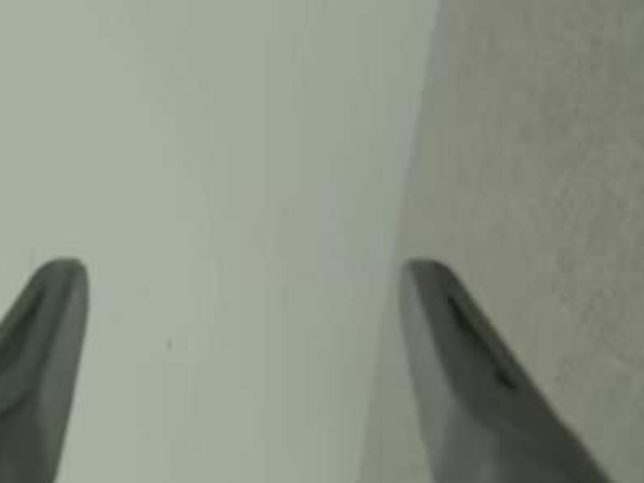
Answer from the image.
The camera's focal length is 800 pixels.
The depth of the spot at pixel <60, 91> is 24 in.
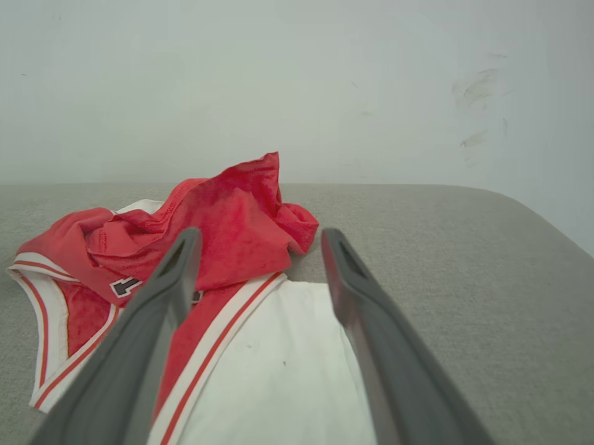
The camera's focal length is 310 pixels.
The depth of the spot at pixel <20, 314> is 9 in.
